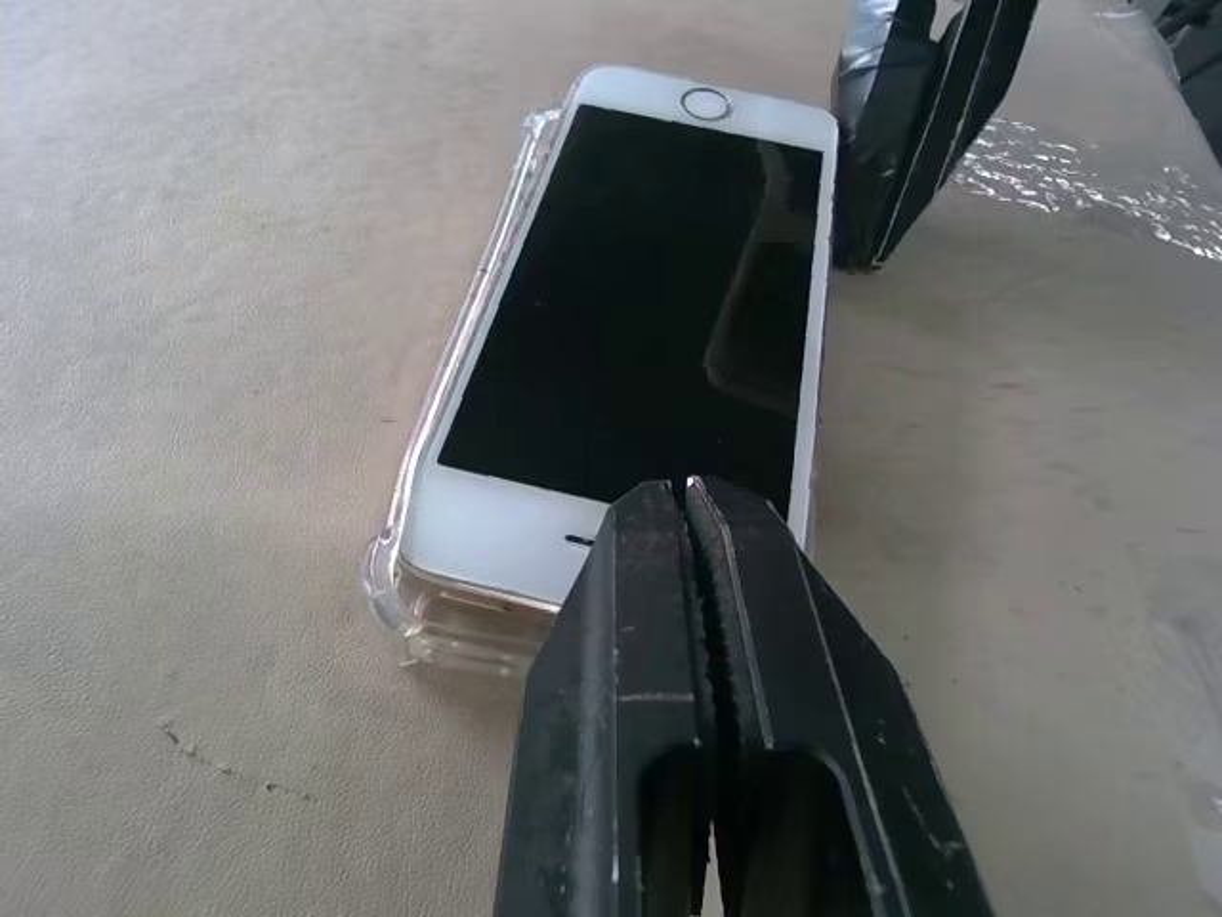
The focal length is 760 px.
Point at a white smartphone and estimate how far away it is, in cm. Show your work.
Location: (638, 352)
Edge pixels: (480, 315), (817, 385)
Apparent size = sqrt((817 - 480)^2 + (385 - 315)^2) = 344 px
Physical size: about 5.6 cm
Depth = focal length * physical size / apparent size = 760 * 5.6 / 344 = 12.4 cm
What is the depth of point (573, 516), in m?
0.107
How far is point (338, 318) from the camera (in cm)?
13.3
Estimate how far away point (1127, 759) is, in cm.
10.8
